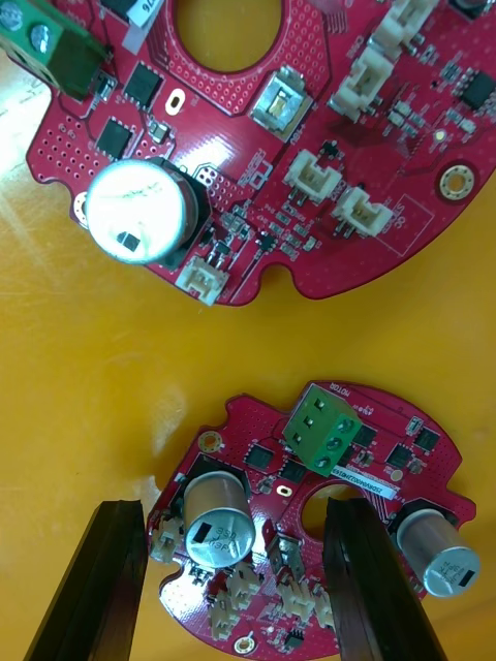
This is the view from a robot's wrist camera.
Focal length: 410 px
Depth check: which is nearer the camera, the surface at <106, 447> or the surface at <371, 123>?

the surface at <371, 123>

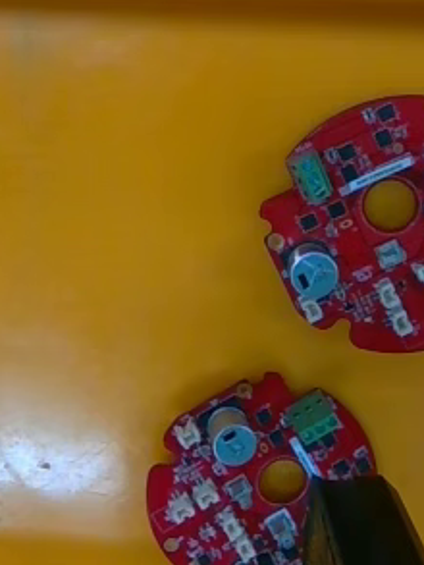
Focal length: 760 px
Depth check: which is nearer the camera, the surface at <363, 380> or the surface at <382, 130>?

the surface at <382, 130>

